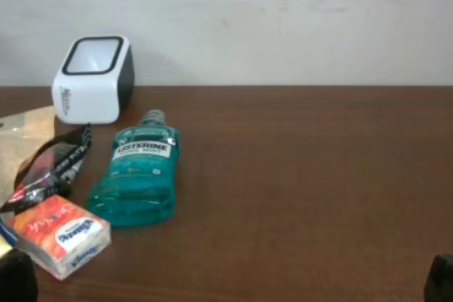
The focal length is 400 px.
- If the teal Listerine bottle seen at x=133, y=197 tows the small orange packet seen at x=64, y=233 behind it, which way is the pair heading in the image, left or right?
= right
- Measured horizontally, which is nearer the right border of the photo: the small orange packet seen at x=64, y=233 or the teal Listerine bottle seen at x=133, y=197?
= the teal Listerine bottle
